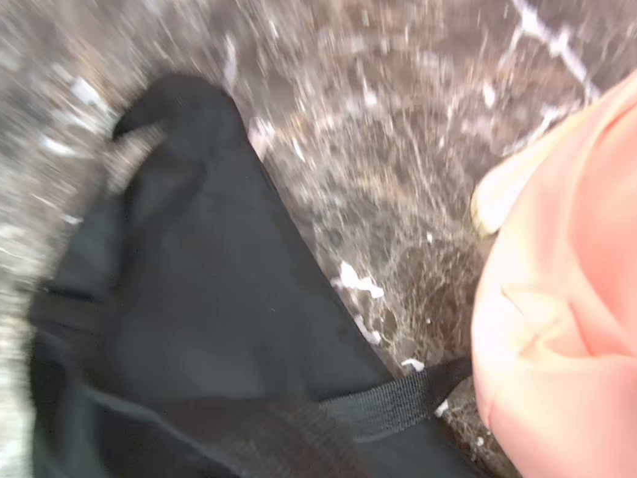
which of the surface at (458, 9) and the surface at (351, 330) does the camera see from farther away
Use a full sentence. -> Between the surface at (458, 9) and the surface at (351, 330), the more distant from the lens is the surface at (458, 9).
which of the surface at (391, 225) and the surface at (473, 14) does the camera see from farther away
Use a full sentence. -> Between the surface at (391, 225) and the surface at (473, 14), the more distant from the lens is the surface at (473, 14).
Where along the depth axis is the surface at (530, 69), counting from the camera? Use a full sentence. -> The camera depth at the surface at (530, 69) is 26.9 cm.
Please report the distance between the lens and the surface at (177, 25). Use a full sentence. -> In camera coordinates, the surface at (177, 25) has a depth of 27.4 cm.
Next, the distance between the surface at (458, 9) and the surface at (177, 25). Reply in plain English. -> Straight-line distance, the surface at (458, 9) to the surface at (177, 25): 18.7 cm.
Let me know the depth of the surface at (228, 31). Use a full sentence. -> Relative to the camera, the surface at (228, 31) sits at a depth of 27.3 cm.
